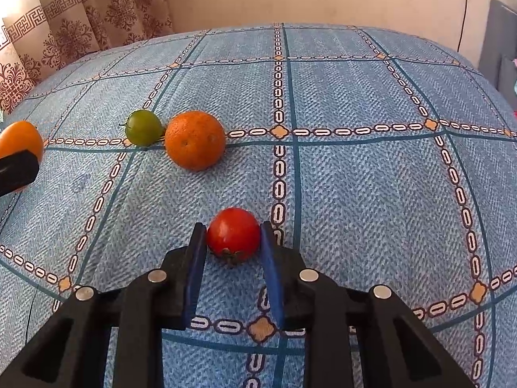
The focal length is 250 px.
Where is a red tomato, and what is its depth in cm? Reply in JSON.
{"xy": [234, 235], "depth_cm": 10.9}
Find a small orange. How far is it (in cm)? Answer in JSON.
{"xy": [194, 135], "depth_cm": 14.5}
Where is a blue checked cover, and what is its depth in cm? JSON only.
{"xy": [383, 158], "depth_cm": 14.1}
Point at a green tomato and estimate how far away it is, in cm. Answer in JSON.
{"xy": [143, 128], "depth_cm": 17.8}
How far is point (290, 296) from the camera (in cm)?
7.1
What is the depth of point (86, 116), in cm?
23.4
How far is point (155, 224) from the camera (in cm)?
14.3
